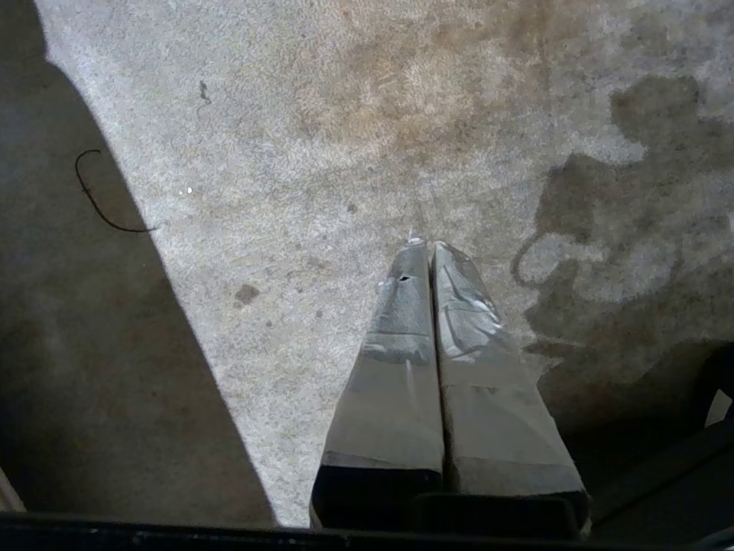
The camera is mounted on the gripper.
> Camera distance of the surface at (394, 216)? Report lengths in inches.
About 18.3 inches
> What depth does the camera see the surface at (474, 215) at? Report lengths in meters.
About 0.459 meters
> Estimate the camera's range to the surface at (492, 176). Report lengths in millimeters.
About 447 millimeters
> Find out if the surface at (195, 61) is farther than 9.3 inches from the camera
Yes
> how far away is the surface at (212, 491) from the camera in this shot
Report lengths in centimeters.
About 57.8 centimeters
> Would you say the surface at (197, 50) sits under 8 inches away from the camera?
No
